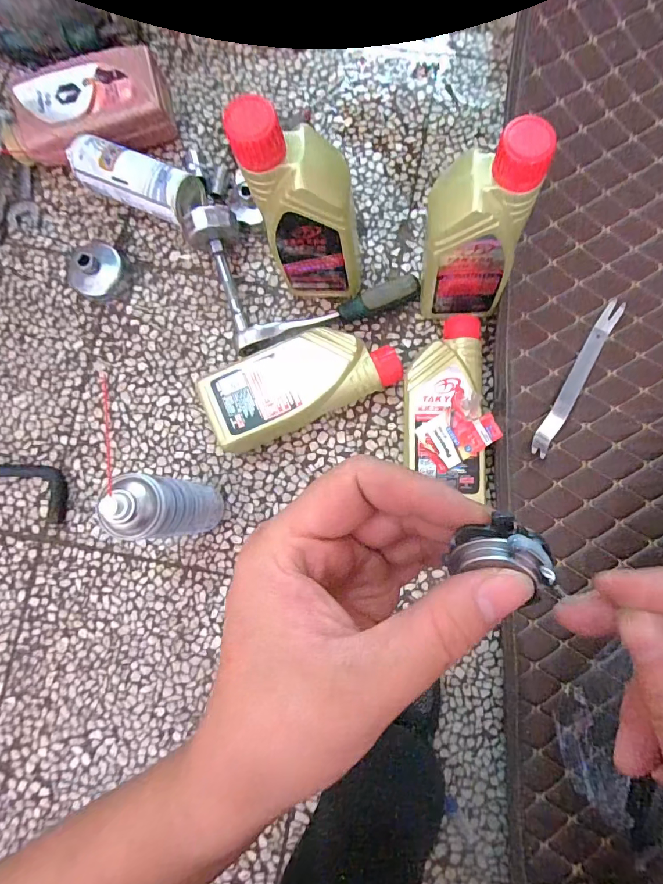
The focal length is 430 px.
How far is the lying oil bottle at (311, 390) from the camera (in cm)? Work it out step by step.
Edges: (211, 428), (391, 346)
Actual size parallel to the image plane ≈ 25.2 cm
Size in pixels = √((391 - 211)² + (428 - 346)²) = 198 px
Depth = focal length · actual size / size in pixels = 430 · 25.2 / 198 = 54.7 cm
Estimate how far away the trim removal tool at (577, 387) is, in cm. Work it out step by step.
Edges: (619, 302), (535, 455)
Actual size parallel to the image plane ≈ 22.4 cm
Size in pixels = √((619 - 535)² + (455 - 302)²) = 175 px
Depth = focal length · actual size / size in pixels = 430 · 22.4 / 175 = 55.0 cm
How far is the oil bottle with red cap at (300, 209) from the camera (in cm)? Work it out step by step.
Edges: (259, 95), (340, 299)
Actual size parallel to the image plane ≈ 24.2 cm
Size in pixels = √((340 - 259)² + (299 - 95)²) = 219 px
Depth = focal length · actual size / size in pixels = 430 · 24.2 / 219 = 47.5 cm
